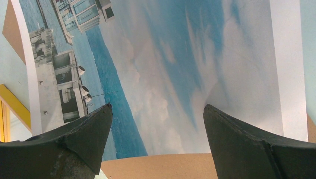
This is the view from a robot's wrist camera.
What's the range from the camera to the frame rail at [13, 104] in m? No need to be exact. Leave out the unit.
0.36

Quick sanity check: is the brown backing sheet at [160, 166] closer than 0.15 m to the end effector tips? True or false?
true

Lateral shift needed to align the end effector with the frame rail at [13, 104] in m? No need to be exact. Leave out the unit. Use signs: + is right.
-0.33

